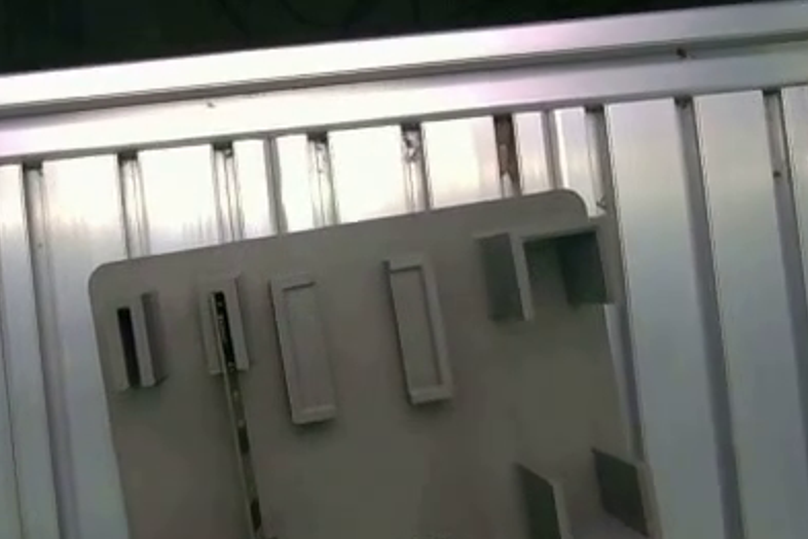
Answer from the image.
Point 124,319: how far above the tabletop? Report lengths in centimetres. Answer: 2.4 cm.
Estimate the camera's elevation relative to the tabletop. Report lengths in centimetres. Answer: 34.0 cm.
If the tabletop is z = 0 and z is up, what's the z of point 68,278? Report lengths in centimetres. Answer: 0.0 cm.
